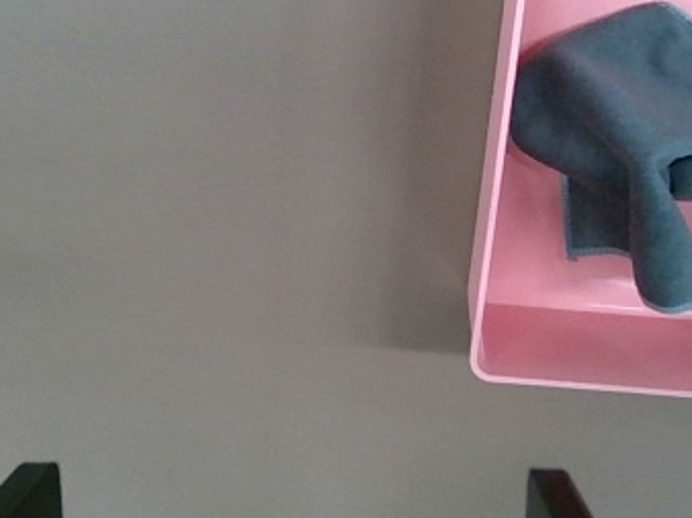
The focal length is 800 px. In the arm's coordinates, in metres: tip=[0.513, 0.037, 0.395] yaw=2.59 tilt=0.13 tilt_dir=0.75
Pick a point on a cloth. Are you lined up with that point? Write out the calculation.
Cloth: at (631, 103)
Spot straight below the gripper: (351, 145)
Gap right in the picture ≈ 0.172 m
Gap up in the picture ≈ 0.035 m
Picture right, in the arm's axes = (cos(yaw), sin(yaw)) = (cos(2.59), sin(2.59)) = (-0.852, 0.524)
Picture up, in the arm's axes = (-sin(yaw), cos(yaw)) = (-0.524, -0.852)
Move = gap right × picture right + gap up × picture up = 0.172 × (-0.852, 0.524) + 0.035 × (-0.524, -0.852) = (-0.165, 0.060) m
Goal = tip + move = (0.513, 0.037) + (-0.165, 0.060) = (0.348, 0.097) m
Length of the move = √((-0.165)² + 0.060²) = 0.176 m
Lined up (within 0.02 m)? 0.176 ≥ 0.02, so no
